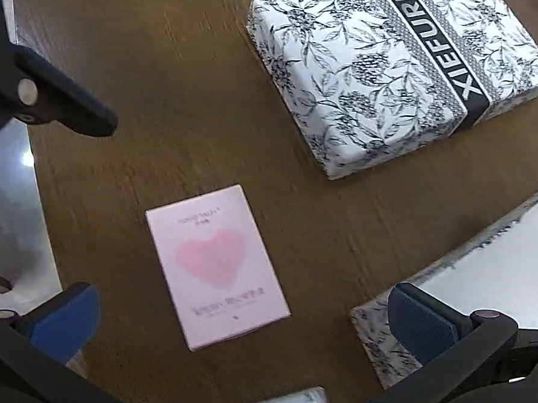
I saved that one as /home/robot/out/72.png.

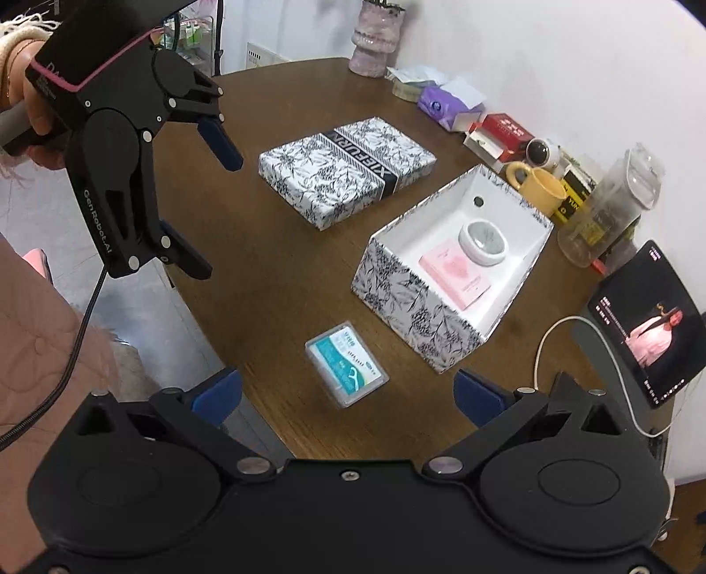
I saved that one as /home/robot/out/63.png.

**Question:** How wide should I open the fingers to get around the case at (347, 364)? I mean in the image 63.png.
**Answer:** 57mm

